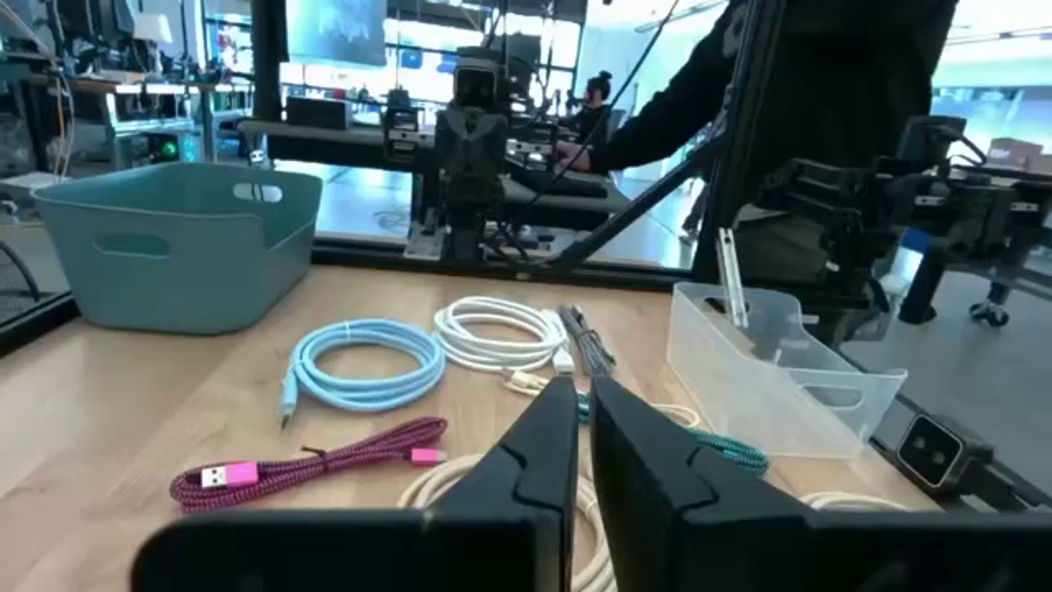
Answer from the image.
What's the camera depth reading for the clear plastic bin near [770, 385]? about 397 millimetres
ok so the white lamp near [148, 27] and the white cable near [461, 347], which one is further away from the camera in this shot the white lamp
